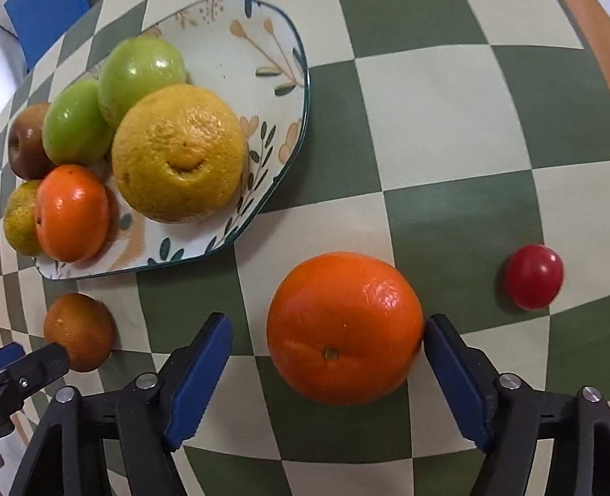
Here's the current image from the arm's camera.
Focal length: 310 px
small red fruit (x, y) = 533,277
